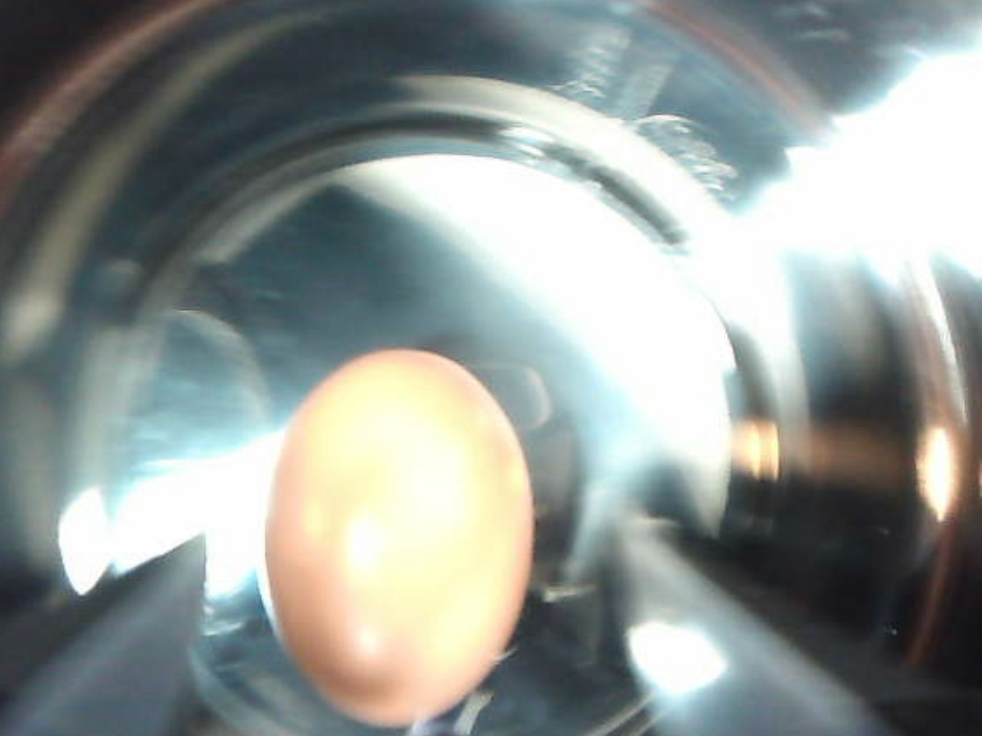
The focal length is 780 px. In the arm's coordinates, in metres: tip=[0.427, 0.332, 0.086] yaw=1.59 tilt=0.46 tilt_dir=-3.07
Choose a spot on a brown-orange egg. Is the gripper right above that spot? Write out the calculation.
Brown-orange egg: pixel (398, 532)
Going straight down, the gripper lands at: (437, 534)
Gap right in the image: about -0.006 m
Gap up in the image: about 0.001 m
Image right, in the arm's axes = (cos(yaw), sin(yaw)) = (cos(1.59), sin(1.59)) = (-0.019, 1.000)
Image up, in the arm's axes = (-sin(yaw), cos(yaw)) = (-1.000, -0.019)
Move = gap right * image right + gap up * image up = -0.006 * (-0.019, 1.000) + 0.001 * (-1.000, -0.019) = (-0.001, -0.006) m
Target = tip + move = (0.427, 0.332) + (-0.001, -0.006) = (0.426, 0.326) m
Distance to move = sqrt((-0.001)^2 + (-0.006)^2) = 0.006 m
Lined up (within 0.02 m)? 0.006 < 0.02, so yes
